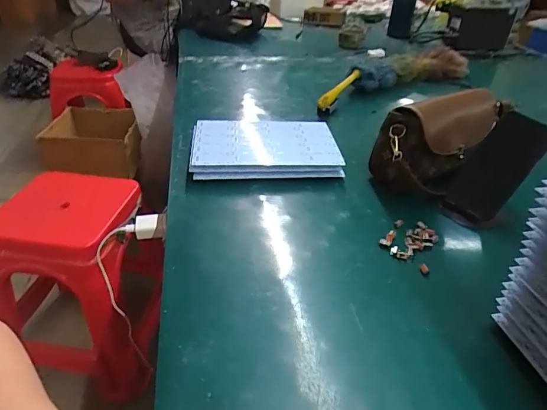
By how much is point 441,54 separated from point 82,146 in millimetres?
1175

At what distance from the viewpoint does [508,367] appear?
1.293 ft

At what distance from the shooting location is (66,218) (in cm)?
93.9

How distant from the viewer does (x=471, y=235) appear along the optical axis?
576 mm

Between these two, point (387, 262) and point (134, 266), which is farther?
point (134, 266)

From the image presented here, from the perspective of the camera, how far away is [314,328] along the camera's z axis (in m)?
0.416

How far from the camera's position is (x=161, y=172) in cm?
150.5

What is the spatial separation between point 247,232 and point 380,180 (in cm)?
23.6

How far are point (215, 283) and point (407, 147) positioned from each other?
1.117 ft

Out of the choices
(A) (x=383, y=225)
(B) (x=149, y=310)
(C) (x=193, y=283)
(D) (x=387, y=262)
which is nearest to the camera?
(C) (x=193, y=283)

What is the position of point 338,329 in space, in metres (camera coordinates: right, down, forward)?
(0.066, 0.128, 0.416)

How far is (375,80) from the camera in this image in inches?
38.20

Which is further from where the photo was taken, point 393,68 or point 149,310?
point 149,310

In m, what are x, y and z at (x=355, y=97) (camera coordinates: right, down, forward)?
(0.195, -0.256, 0.971)

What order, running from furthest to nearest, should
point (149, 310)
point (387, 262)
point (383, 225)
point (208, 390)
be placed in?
point (149, 310)
point (383, 225)
point (387, 262)
point (208, 390)

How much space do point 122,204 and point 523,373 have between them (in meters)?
0.893

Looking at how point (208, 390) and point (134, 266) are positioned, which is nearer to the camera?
point (208, 390)

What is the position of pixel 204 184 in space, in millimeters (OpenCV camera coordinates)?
(-106, -31, 623)

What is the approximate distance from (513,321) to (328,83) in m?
0.781

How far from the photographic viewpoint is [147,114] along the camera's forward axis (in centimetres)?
152.5

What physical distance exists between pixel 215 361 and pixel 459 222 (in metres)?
0.402

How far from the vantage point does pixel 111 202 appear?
0.999 metres

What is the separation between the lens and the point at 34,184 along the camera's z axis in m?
0.960
